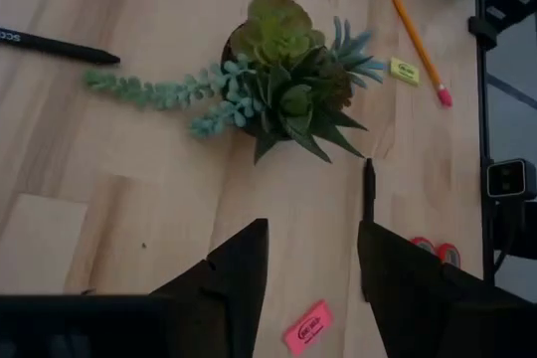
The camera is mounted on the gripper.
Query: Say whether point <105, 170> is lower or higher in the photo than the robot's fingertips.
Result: higher
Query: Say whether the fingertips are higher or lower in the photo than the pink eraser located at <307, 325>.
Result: higher
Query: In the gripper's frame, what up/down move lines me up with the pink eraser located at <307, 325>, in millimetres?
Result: 159 down
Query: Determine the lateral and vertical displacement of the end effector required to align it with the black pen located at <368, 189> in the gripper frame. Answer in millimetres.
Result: 72 right, 68 down
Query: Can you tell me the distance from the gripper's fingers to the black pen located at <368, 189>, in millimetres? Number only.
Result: 242
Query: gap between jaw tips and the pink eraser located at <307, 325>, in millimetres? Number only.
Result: 203
